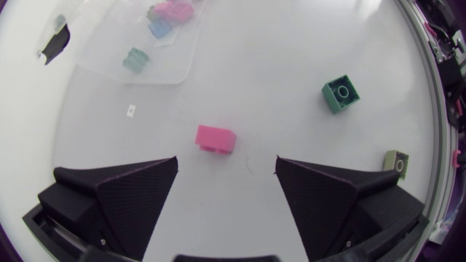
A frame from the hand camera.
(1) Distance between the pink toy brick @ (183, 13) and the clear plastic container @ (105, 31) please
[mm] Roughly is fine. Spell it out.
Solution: one hundred thirty-seven millimetres
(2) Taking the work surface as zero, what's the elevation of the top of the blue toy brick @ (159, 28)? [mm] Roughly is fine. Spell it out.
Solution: seventeen millimetres
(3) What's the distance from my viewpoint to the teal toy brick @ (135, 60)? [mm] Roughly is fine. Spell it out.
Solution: two hundred thirty-four millimetres
